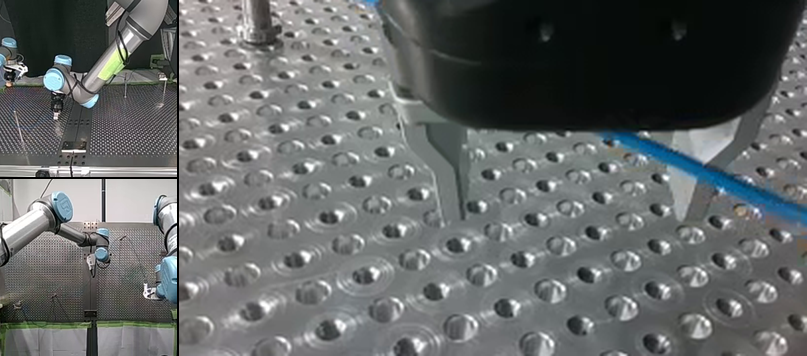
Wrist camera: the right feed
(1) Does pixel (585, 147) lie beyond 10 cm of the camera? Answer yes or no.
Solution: yes
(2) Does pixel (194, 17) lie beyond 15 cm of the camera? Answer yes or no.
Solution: yes
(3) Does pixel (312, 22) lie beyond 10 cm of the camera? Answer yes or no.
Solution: yes
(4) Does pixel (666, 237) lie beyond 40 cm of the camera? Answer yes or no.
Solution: no
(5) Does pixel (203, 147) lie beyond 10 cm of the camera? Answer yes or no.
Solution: yes
